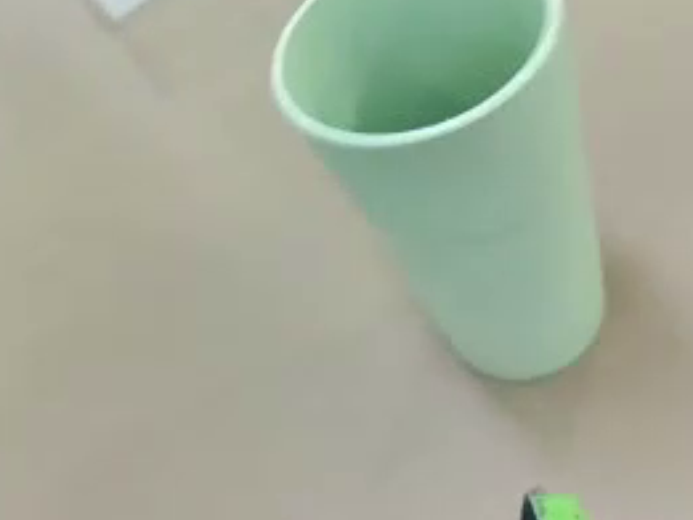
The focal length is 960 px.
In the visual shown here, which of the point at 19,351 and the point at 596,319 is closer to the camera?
the point at 596,319

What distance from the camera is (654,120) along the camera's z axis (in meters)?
0.423

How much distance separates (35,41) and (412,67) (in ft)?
1.353

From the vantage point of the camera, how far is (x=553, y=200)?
0.935ft

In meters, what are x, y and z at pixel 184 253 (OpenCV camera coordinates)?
(-0.081, -0.003, 0.477)

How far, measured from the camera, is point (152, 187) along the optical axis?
516 millimetres

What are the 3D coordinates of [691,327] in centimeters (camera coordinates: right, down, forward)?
(13.5, 2.7, 36.1)

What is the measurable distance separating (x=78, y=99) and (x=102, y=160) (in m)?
0.069

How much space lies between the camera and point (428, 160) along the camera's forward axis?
0.830 ft

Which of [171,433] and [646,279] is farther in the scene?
[171,433]

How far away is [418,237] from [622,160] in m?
0.165

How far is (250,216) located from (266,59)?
11.4 centimetres

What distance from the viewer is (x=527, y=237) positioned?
29.2 centimetres

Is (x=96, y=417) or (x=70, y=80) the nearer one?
(x=96, y=417)

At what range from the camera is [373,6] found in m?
0.307

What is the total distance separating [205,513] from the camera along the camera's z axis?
38.8 cm

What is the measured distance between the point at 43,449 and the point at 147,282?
0.098 meters

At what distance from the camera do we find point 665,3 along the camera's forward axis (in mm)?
459

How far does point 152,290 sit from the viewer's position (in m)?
0.471

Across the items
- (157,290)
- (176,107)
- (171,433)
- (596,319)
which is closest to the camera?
(596,319)

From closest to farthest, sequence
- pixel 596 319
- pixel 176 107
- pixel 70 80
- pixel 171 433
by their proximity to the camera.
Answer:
pixel 596 319, pixel 171 433, pixel 176 107, pixel 70 80

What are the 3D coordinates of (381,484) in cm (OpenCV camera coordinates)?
(1.4, 8.7, 37.0)
